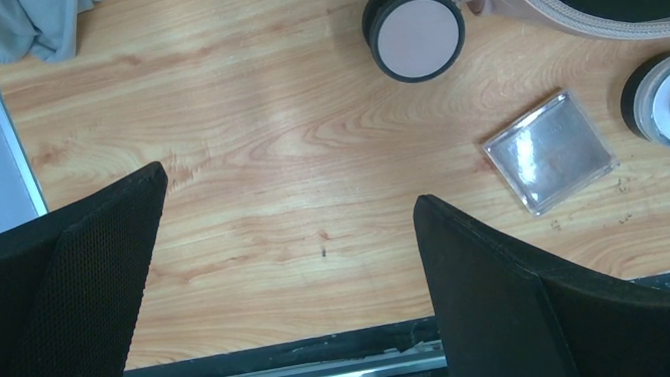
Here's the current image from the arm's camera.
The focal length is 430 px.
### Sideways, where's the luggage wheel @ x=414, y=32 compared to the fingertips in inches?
2.7 inches to the right

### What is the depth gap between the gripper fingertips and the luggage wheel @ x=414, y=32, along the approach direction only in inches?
5.0 inches

